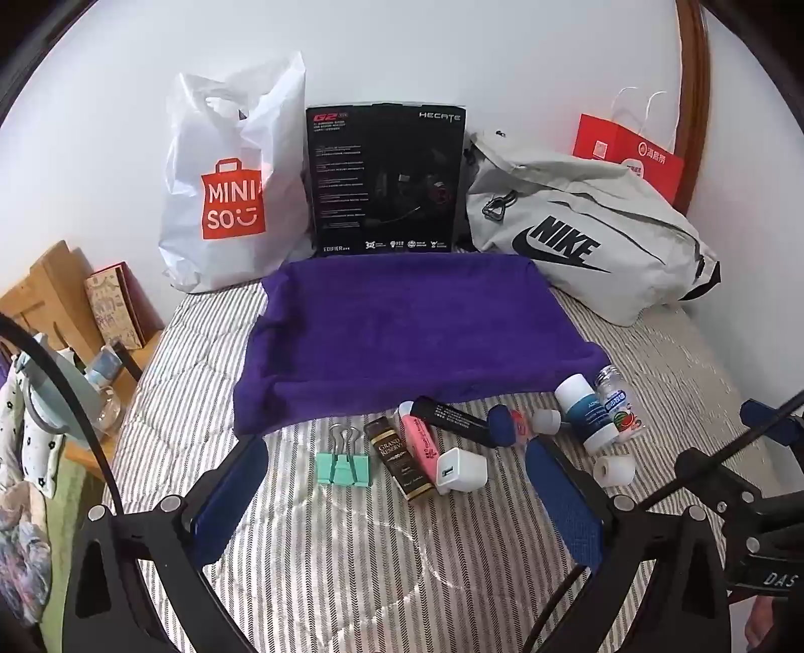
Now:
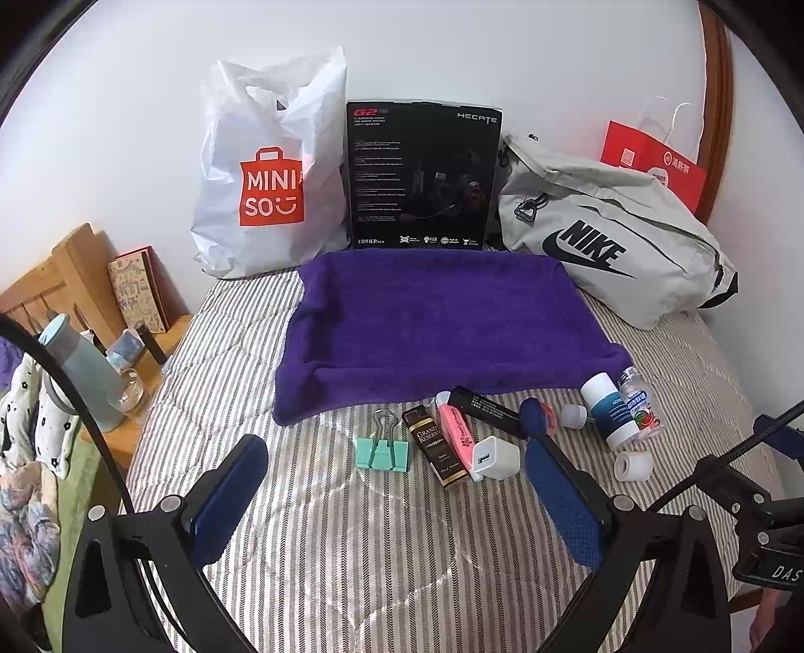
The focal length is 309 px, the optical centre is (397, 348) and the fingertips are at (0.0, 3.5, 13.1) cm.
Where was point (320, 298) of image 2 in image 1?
[281, 310]
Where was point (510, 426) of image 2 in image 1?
[478, 436]
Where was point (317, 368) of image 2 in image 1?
[276, 383]
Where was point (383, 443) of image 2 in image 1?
[343, 458]
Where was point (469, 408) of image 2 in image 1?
[433, 418]
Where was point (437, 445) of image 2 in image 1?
[400, 458]
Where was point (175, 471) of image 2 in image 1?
[146, 490]
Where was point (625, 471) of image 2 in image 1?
[605, 477]
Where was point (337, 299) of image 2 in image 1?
[299, 310]
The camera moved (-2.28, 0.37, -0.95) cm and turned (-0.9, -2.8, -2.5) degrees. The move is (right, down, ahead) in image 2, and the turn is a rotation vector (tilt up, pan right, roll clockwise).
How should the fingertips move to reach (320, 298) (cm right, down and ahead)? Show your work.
In image 1: (281, 310)
Lens distortion: too large to triangulate
Depth ≈ 33.5 cm
Right of the camera ≈ -8.5 cm
Down from the camera ≈ -5.6 cm
From the fingertips = (right, down, depth) - fingertips = (-8.5, -5.6, 33.5) - (0.0, 3.5, 13.1) = (-8.5, -9.1, 20.4) cm
Between the fingers? no
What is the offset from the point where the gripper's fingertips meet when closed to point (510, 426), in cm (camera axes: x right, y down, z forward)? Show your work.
In image 1: (478, 436)
Lens distortion: too large to triangulate
Depth ≈ 25.2 cm
Right of the camera ≈ 10.0 cm
Down from the camera ≈ 6.8 cm
From the fingertips = (right, down, depth) - fingertips = (10.0, 6.8, 25.2) - (0.0, 3.5, 13.1) = (10.0, 3.3, 12.1) cm
Between the fingers? no
